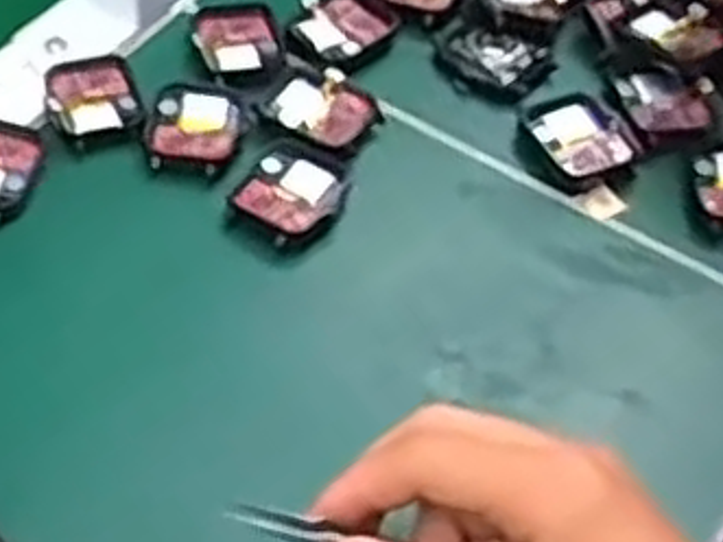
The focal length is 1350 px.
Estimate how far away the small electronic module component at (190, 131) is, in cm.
54.5
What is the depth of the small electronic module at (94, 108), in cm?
55.7
